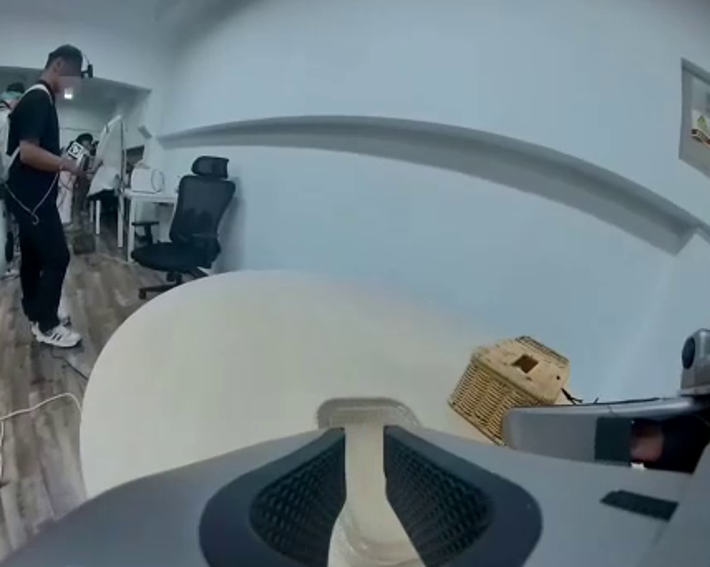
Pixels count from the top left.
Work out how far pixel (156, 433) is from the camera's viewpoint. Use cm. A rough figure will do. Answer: Looks like 18 centimeters.
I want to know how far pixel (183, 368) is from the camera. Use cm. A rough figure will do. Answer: Depth: 28 centimeters.
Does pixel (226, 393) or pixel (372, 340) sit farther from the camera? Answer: I'd go with pixel (372, 340).
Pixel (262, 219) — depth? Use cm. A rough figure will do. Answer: The camera is 180 centimeters from pixel (262, 219).
